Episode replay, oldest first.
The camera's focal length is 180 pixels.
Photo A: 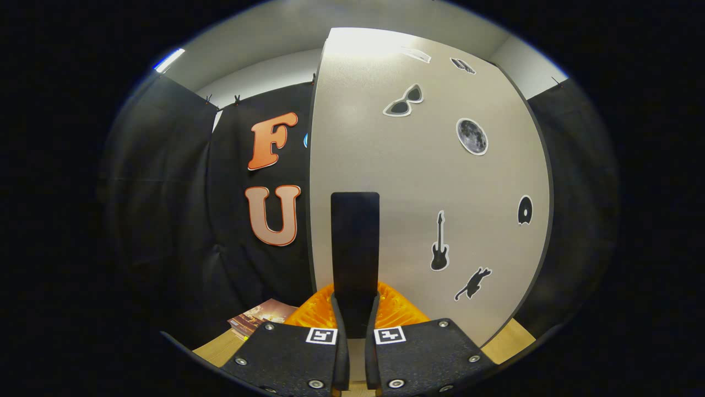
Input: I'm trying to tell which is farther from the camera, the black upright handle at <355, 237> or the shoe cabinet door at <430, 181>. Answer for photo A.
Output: shoe cabinet door
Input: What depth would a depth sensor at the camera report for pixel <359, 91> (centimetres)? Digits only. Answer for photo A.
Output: 14.6
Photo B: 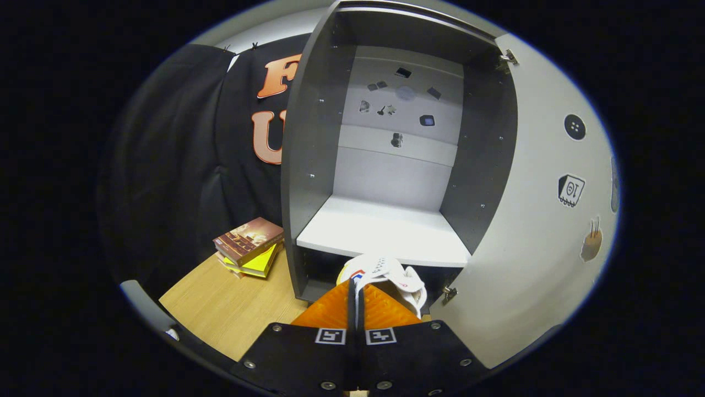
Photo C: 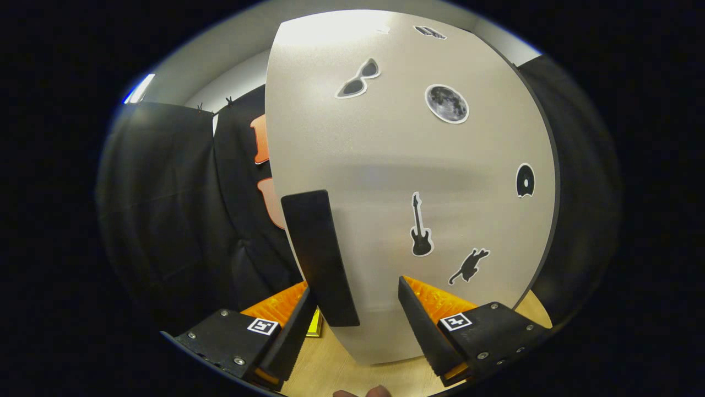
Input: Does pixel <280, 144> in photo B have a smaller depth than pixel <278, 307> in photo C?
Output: No.
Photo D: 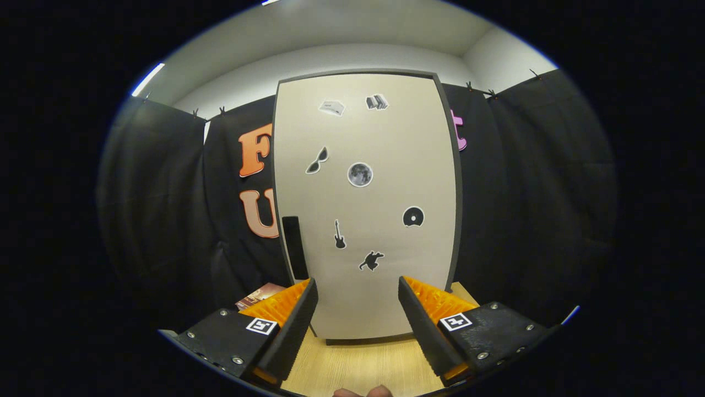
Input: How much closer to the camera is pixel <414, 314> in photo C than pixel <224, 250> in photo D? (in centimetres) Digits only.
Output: 72.3
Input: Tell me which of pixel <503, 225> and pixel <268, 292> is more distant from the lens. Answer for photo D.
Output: pixel <503, 225>
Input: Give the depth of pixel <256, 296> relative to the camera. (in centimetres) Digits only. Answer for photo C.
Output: 73.9
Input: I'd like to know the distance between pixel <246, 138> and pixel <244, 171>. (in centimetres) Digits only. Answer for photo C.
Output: 18.2
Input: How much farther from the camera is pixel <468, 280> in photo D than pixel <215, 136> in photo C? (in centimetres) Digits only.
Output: 13.0
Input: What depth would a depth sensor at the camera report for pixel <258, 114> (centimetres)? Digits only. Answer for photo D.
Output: 76.2
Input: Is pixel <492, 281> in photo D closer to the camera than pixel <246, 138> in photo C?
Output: No.
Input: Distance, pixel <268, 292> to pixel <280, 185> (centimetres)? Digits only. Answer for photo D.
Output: 62.5
